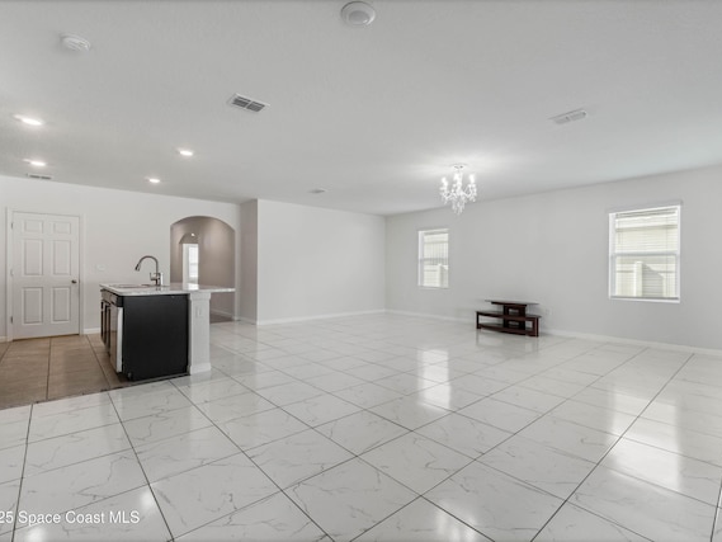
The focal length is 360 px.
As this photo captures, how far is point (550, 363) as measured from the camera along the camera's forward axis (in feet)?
14.4

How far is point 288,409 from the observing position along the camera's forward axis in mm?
3026

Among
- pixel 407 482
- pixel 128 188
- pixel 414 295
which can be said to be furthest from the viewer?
pixel 414 295

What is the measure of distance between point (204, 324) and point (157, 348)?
20.4 inches

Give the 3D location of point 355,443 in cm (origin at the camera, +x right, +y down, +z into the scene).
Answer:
(-3, 116, 242)

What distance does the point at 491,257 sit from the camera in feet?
23.8

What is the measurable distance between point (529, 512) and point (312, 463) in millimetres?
1198

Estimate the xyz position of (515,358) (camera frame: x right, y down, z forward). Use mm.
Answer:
(2033, 1148, 4646)

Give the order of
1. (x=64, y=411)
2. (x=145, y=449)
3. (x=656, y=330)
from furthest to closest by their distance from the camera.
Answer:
(x=656, y=330) → (x=64, y=411) → (x=145, y=449)

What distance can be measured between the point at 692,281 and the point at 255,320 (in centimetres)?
725

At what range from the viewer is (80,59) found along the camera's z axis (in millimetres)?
2451

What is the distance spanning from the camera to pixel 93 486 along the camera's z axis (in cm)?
198

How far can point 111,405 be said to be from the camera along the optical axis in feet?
10.4

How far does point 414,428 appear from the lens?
2640mm

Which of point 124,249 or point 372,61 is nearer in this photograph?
point 372,61

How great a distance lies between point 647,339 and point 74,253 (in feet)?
30.7

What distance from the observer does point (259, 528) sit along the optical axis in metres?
1.64

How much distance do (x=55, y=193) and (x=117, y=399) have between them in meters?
4.73

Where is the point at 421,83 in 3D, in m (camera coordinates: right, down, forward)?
(0.46, -1.40, 2.68)

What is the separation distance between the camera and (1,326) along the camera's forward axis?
580 centimetres

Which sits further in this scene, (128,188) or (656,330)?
(128,188)

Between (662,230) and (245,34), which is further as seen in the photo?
(662,230)

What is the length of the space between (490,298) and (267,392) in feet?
17.1
